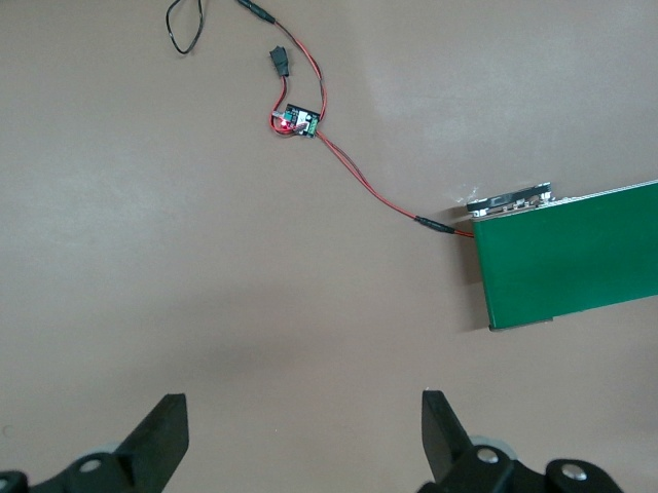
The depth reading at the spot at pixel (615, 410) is 62.2 cm.
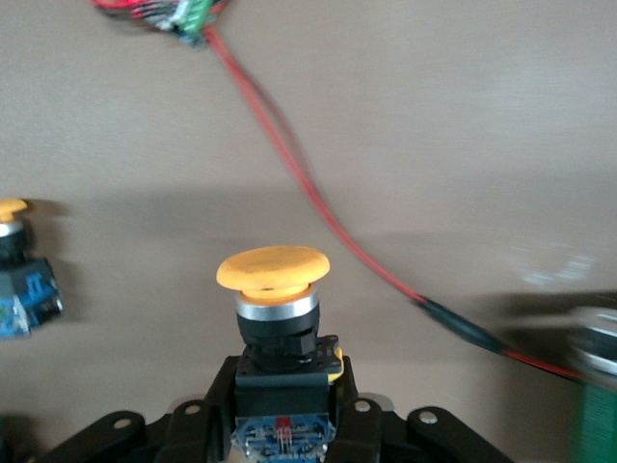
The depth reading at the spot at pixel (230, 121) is 20.8 cm.
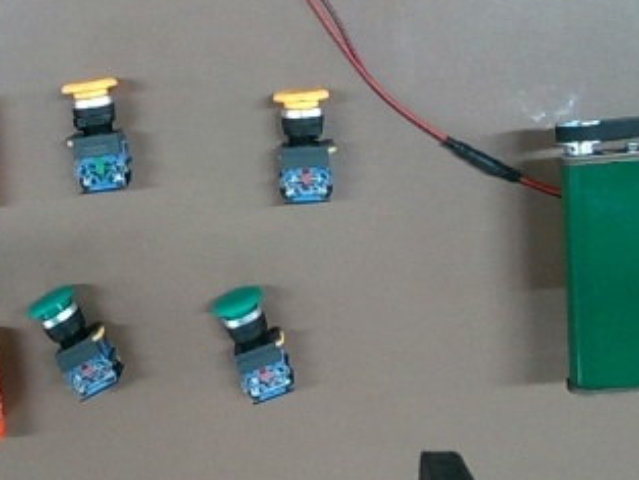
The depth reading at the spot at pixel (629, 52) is 57.0 cm.
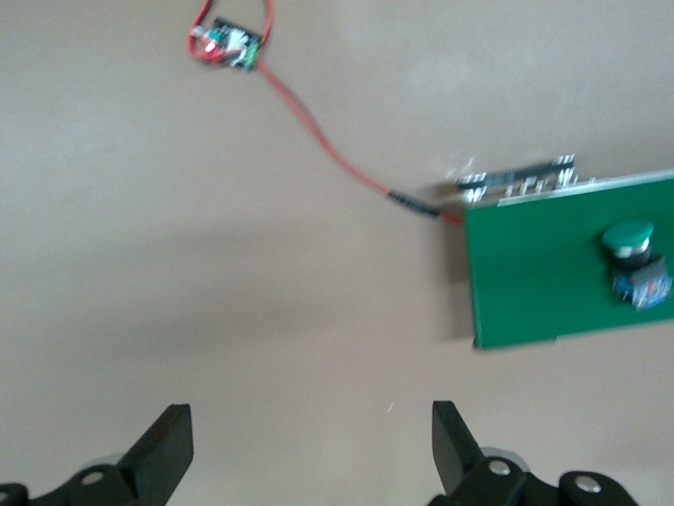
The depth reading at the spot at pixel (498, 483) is 9.9 cm.
